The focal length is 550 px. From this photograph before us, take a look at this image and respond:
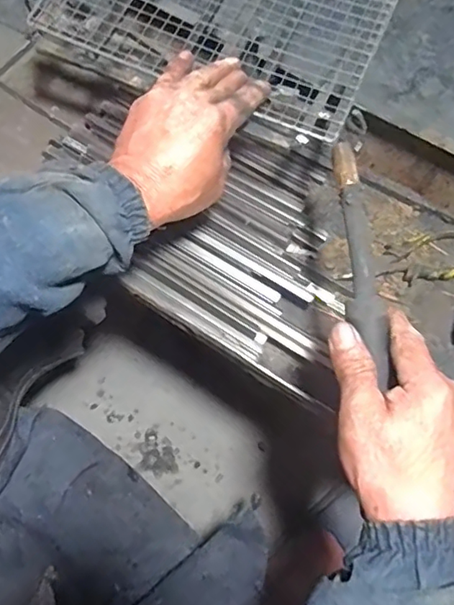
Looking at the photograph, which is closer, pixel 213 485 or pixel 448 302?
pixel 448 302

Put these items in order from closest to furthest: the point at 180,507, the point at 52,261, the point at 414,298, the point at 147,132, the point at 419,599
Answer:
1. the point at 419,599
2. the point at 52,261
3. the point at 147,132
4. the point at 414,298
5. the point at 180,507

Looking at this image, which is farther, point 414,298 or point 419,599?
point 414,298

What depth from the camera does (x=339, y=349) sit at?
1.191 feet

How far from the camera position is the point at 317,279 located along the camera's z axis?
54.3cm

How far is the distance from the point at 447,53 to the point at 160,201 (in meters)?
1.073

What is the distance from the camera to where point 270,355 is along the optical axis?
20.28 inches

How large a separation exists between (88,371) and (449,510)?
660mm

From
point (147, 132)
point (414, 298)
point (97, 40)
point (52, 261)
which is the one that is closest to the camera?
point (52, 261)

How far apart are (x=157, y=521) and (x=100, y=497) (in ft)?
0.210

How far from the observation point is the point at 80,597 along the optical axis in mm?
432

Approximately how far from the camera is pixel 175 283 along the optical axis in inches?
20.31

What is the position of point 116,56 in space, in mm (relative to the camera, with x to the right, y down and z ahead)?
(-96, -214, 459)

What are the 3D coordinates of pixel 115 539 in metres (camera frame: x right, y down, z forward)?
(-0.108, 0.228, 0.536)

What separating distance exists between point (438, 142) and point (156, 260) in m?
0.312

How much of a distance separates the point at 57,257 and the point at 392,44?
3.660ft

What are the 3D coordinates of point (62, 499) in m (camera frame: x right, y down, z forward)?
(-0.166, 0.198, 0.555)

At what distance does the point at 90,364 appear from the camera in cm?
89.4

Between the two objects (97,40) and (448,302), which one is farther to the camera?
(448,302)

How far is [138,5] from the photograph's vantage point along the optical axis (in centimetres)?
47.8

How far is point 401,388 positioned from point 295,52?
12.04 inches

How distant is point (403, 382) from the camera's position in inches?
13.50

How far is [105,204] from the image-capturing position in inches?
13.92
